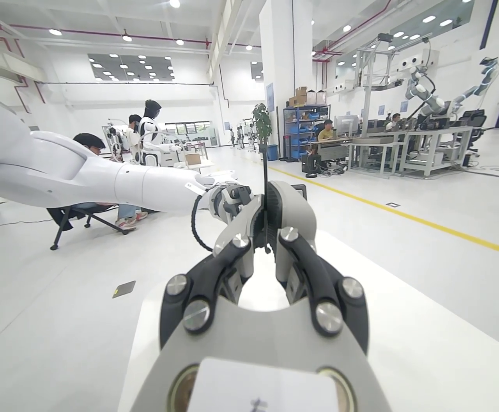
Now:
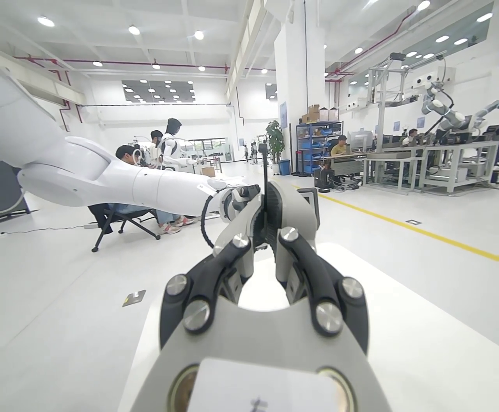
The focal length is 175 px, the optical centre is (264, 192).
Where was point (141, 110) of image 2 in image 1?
[114, 89]
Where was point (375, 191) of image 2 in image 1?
[359, 176]
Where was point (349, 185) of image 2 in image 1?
[334, 170]
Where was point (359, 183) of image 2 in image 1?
[344, 168]
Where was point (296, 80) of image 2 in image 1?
[283, 59]
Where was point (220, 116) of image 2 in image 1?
[202, 97]
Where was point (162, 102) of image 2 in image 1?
[137, 81]
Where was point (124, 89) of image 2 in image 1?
[92, 64]
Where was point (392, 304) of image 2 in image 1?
[373, 286]
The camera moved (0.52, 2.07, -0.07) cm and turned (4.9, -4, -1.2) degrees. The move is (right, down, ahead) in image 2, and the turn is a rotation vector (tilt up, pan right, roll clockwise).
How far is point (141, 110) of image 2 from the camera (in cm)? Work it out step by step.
Match in image 1: (114, 89)
Lens distortion: small
Corrected for the turn = (114, 89) rotated by (-4.9, 4, 1.2) degrees = (142, 110)
Shift in x = 142 − 141 = 1 px, too small to triangulate
Depth ≈ 632.0 cm
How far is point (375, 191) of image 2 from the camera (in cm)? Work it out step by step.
Match in image 1: (359, 176)
Lens distortion: small
Corrected for the turn = (359, 176) rotated by (-4.9, 4, 1.2) degrees = (375, 193)
Shift in y = 193 − 191 = 2 px, too small to triangulate
Depth ≈ 345.9 cm
